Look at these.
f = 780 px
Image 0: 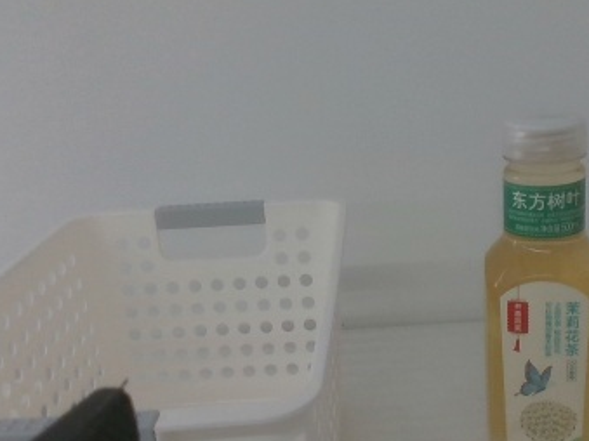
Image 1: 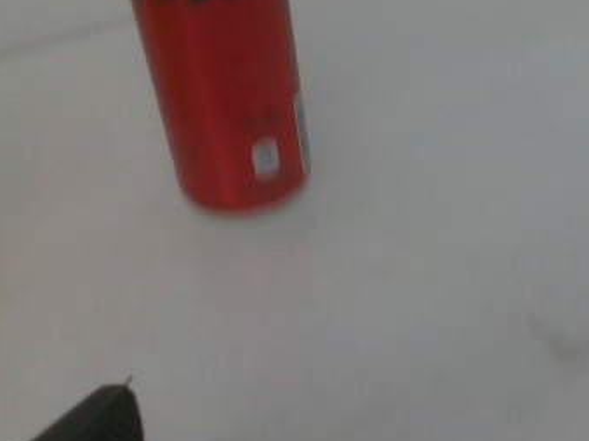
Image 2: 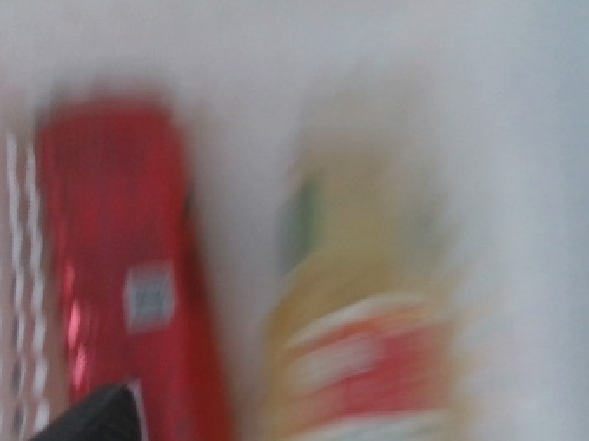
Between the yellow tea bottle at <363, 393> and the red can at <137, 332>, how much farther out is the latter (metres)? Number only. 0.037
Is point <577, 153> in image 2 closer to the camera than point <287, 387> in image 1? no
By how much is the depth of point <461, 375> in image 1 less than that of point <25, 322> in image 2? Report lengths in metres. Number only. 0.068
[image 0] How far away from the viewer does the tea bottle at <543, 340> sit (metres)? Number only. 0.380
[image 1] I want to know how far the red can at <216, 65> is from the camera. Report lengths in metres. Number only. 0.273
